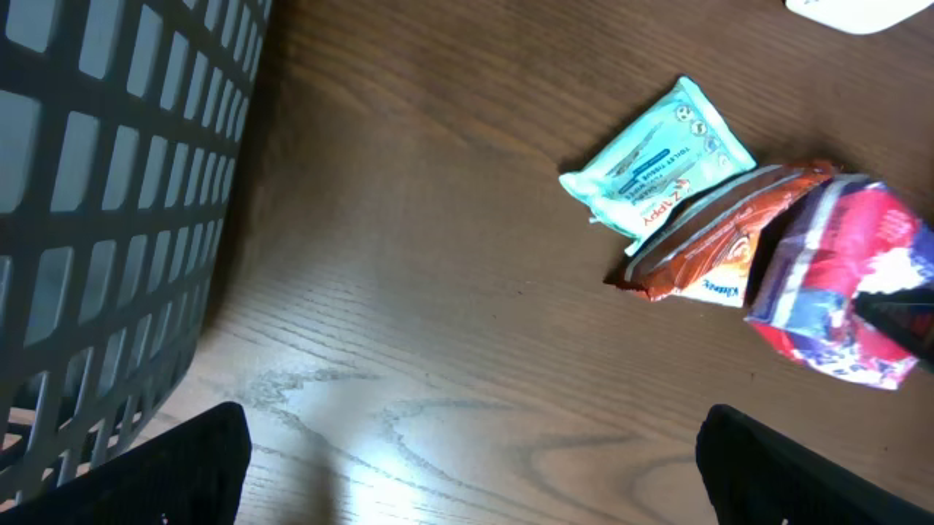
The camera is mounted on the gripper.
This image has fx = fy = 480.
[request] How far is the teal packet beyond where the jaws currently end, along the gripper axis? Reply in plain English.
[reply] Along where the gripper points, the separation between its tips and the teal packet is 10.6 in.
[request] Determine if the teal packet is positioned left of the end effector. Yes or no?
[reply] No
